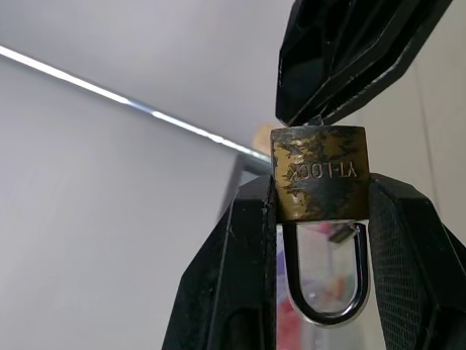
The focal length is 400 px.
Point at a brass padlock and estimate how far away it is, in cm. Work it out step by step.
Location: (321, 177)
Opposite edges: (317, 126), (334, 324)
Size in the image = √((334 − 317)² + (324 − 126)²) = 199 px
Actual size ≈ 4.9 cm
Distance = focal length × actual size ÷ size in the image = 400 × 4.9 ÷ 199 = 9.8 cm
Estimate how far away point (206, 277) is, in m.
0.065
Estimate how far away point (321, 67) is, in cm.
10.2
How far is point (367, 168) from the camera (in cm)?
9.9
